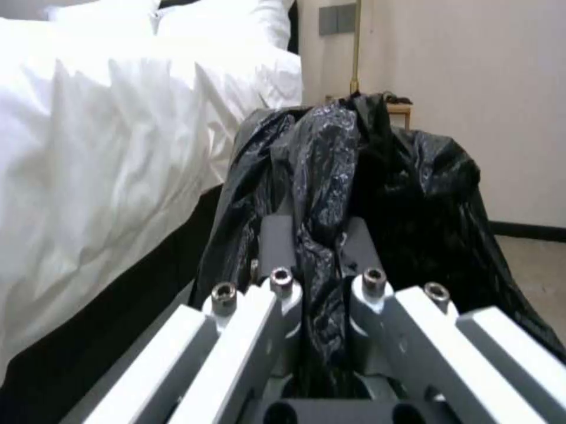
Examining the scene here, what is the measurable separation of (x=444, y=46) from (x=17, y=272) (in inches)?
56.74

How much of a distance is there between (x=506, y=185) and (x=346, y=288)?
149.9 cm

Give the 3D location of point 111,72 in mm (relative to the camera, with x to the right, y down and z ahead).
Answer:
(-217, -133, 361)

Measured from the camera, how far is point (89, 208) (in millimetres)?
321

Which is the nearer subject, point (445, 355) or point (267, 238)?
point (445, 355)

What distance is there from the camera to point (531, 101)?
114.7 cm

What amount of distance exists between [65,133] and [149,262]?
233 millimetres

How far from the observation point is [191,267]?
61.3 centimetres

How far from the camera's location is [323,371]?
0.298 feet

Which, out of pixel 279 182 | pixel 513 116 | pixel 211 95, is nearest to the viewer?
pixel 279 182

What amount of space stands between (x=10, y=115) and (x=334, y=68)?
4.252 ft

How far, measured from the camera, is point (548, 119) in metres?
1.14

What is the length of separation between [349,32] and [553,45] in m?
0.77

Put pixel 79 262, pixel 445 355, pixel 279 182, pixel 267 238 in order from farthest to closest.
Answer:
pixel 79 262 > pixel 279 182 > pixel 267 238 > pixel 445 355

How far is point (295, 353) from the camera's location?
0.10 meters

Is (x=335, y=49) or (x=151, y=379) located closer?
(x=151, y=379)

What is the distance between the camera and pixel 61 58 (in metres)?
0.31

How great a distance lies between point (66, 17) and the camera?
4.709 ft

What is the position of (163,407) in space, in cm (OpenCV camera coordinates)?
(-2.8, 3.4, 6.6)

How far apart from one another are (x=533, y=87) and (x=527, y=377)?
1488 mm

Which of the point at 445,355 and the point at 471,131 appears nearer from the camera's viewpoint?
the point at 445,355

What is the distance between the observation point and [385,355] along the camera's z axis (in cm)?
8.7

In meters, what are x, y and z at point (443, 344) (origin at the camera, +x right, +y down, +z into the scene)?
(0.037, 0.023, 0.066)
